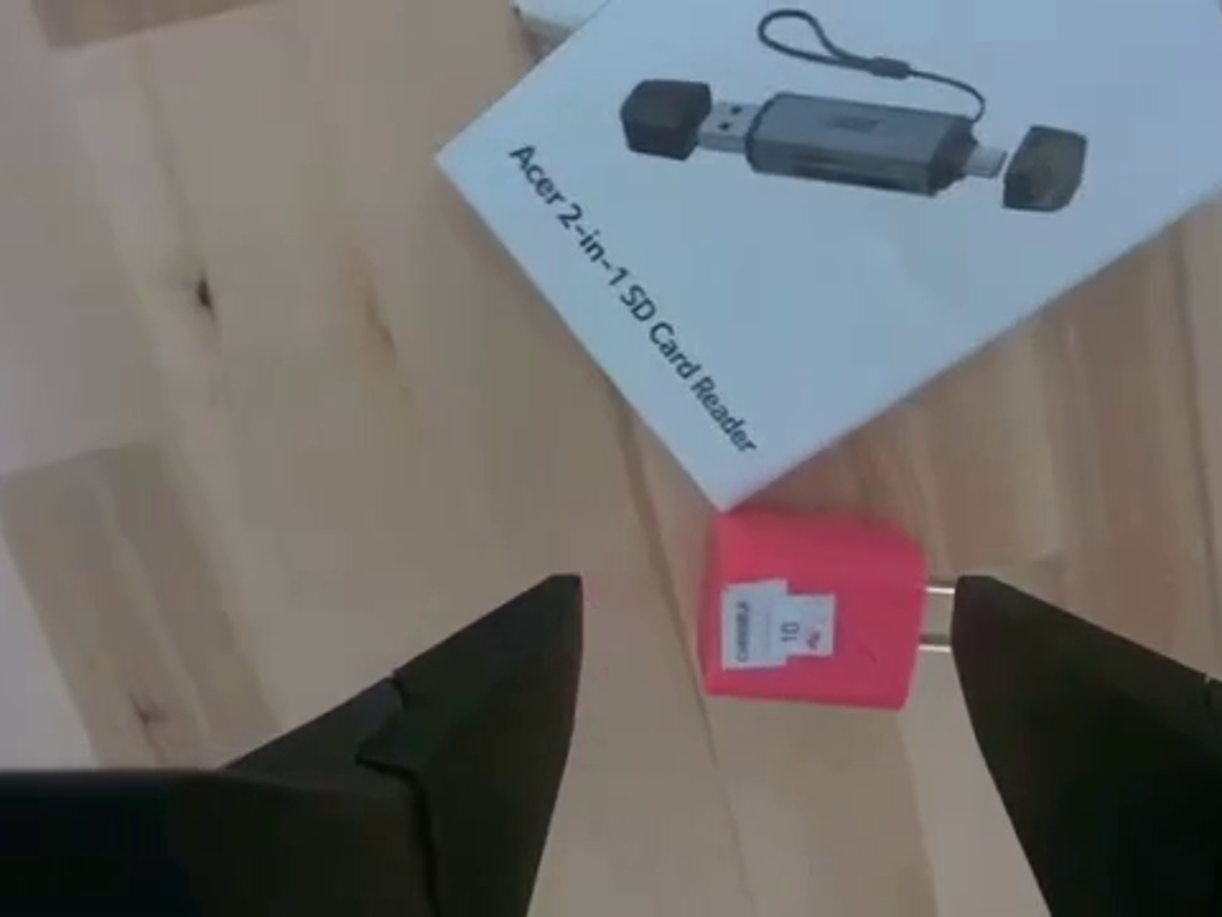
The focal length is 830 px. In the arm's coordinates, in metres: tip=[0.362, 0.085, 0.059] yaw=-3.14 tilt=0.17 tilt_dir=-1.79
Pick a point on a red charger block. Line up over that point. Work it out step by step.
Red charger block: at (818, 576)
Spot straight below the gripper: (740, 508)
Offset right in the image ~ 0.014 m
Offset up in the image ~ -0.009 m
Image right, in the arm's axes = (cos(yaw), sin(yaw)) = (cos(-3.14), sin(-3.14)) = (-1.000, -0.002)
Image up, in the arm's axes = (-sin(yaw), cos(yaw)) = (0.002, -1.000)
Move = offset right * image right + offset up * image up = 0.014 * (-1.000, -0.002) + (-0.009) * (0.002, -1.000) = (-0.014, 0.009) m
Goal = tip + move = (0.362, 0.085) + (-0.014, 0.009) = (0.348, 0.094) m
Distance to move = sqrt((-0.014)**2 + 0.009**2) = 0.017 m
Lined up already (within 0.02 m)? 0.017 < 0.02, so yes
